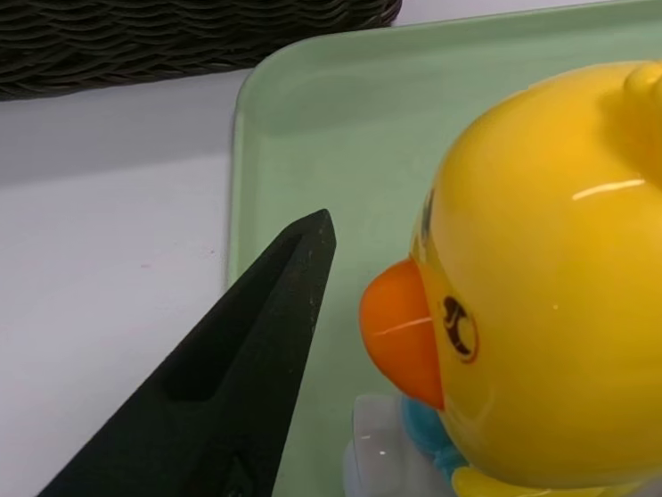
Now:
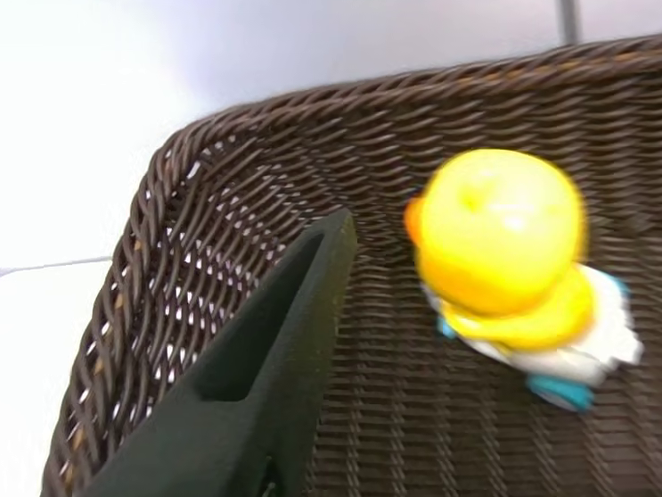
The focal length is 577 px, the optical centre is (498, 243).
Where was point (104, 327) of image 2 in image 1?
out of view
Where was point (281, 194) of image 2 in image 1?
out of view
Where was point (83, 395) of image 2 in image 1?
out of view
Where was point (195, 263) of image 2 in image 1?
out of view
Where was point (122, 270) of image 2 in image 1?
out of view
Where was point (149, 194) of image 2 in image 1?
out of view
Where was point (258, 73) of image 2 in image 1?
out of view
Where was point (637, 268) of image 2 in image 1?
out of view
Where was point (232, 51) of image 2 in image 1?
out of view
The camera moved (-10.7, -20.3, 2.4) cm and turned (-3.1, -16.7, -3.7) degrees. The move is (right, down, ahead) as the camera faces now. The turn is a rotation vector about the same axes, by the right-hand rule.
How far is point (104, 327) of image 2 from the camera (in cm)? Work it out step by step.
Same point in image 1: out of view, so can't triangulate
Depth by eye ~ 20.6 cm
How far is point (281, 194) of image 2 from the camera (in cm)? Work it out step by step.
Same point in image 1: out of view, so can't triangulate
Depth by eye ~ 26.7 cm
